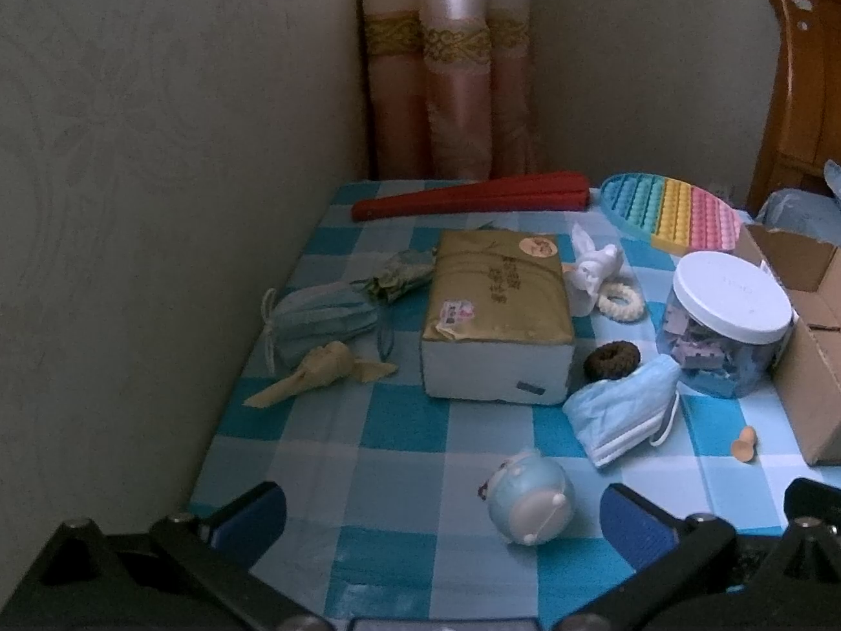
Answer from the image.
- Imagine wiping the image blank with a sideways stroke beginning at the left border. Does the white cloth toy at column 595, row 262 vanish ahead of the centre point?
- No.
- Which has fewer pixel columns between it and the image's right edge: the gold tissue pack or the teal mask at column 320, row 324?
- The gold tissue pack.
- For an observer way out past the teal mask at column 320, row 324 and the red folded fan, facing the camera, which would be the background object, the teal mask at column 320, row 324 or the red folded fan?
- The teal mask.
- To narrow the gap between the red folded fan and the light blue face mask at column 624, row 408 by nudging only the light blue face mask at column 624, row 408, which side of the light blue face mask at column 624, row 408 do you touch, right or left, in the camera's view?
- Right.
- For an observer way out past the red folded fan and the small blue round toy at column 531, row 505, facing the camera, which would be the foreground object, the red folded fan or the small blue round toy at column 531, row 505?
- The red folded fan.
- To close the gap between the red folded fan and the yellow rag by moving only the yellow rag, which way should the arm slide it in the image, left or right?
- Right.
